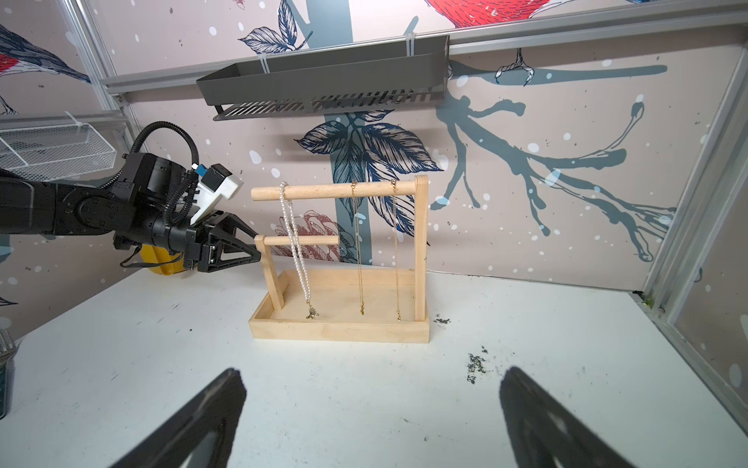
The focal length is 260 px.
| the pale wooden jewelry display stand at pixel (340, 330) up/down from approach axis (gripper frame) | down by 24.1 centimeters |
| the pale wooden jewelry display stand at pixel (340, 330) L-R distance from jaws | left by 5.5 centimeters |
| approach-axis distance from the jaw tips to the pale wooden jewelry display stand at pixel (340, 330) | 25.7 centimeters |
